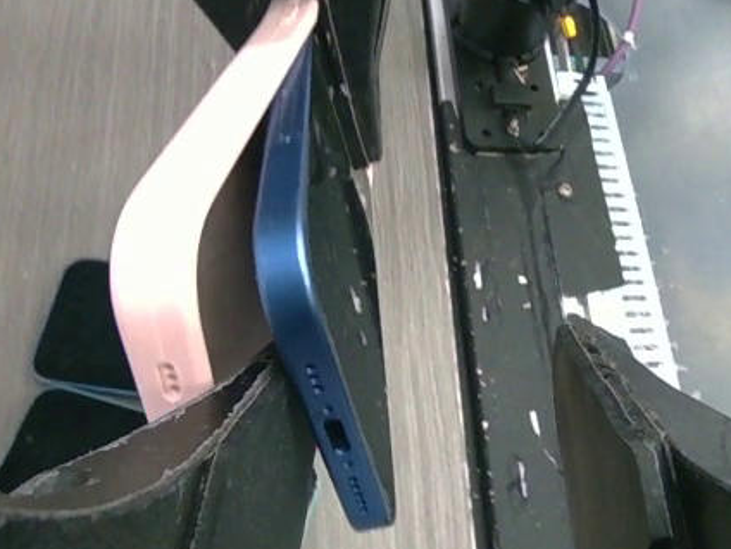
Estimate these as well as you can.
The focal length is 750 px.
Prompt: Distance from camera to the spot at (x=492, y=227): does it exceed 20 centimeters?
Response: Yes

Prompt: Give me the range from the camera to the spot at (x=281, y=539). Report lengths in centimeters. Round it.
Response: About 11 centimeters.

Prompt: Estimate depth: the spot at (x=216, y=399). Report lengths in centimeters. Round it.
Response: Approximately 10 centimeters.

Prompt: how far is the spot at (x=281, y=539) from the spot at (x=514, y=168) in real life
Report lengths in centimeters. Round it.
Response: That's roughly 41 centimeters.

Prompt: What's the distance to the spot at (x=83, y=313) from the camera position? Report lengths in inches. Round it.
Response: 16 inches, roughly.

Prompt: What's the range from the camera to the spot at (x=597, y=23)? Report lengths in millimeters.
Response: Close to 448 millimeters.

